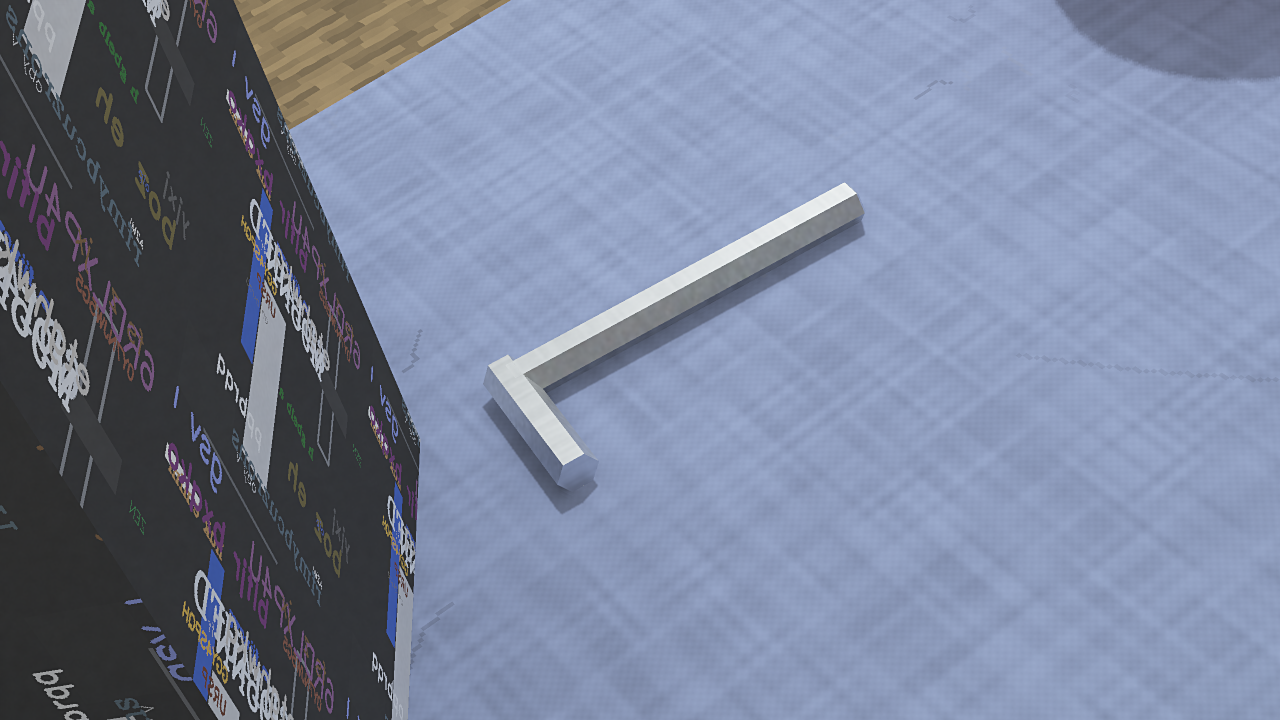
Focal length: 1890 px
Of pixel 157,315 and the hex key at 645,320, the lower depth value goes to pixel 157,315.
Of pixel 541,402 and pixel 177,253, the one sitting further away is pixel 541,402.
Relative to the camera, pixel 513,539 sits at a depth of 27.5 cm.
